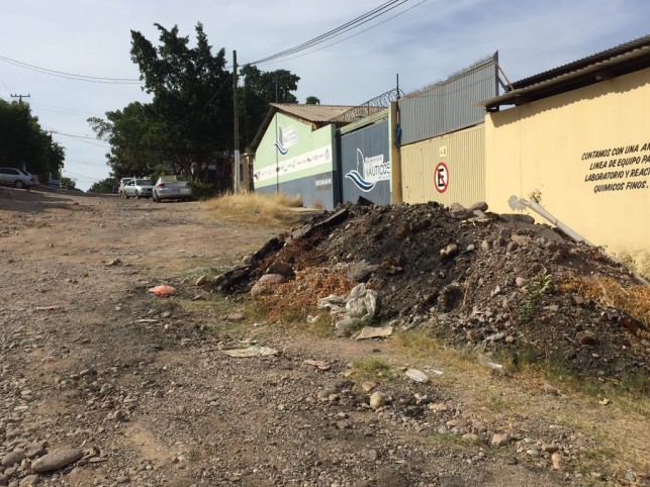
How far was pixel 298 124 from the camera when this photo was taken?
2561cm

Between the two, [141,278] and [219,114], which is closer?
[141,278]

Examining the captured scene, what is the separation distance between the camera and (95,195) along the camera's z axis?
36801 mm

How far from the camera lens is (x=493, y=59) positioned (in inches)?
450

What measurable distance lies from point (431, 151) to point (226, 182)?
2992 centimetres

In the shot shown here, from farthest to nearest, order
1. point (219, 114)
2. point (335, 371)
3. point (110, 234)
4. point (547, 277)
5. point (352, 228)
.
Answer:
point (219, 114) > point (110, 234) > point (352, 228) > point (547, 277) > point (335, 371)

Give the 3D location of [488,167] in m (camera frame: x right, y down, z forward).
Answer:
(2.97, -1.39, 11.04)

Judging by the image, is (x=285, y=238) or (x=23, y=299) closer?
(x=23, y=299)

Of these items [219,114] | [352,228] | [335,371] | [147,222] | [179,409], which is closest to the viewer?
[179,409]

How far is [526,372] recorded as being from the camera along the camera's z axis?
5.56 metres

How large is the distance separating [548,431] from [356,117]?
19095mm

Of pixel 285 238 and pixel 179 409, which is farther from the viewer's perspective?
pixel 285 238

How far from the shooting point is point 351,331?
694 centimetres

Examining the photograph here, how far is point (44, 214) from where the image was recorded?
19.8 metres

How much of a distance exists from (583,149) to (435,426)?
234 inches

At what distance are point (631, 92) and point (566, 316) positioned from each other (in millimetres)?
3659

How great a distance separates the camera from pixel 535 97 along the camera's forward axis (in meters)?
9.76

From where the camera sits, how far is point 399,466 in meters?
3.66

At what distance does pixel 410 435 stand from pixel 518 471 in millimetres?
754

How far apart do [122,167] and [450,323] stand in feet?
177

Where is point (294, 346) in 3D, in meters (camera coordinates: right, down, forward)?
(-0.32, 1.07, 6.39)

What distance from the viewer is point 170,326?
7.00 meters

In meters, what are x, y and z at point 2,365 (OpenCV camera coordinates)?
(-2.85, 1.08, 5.39)
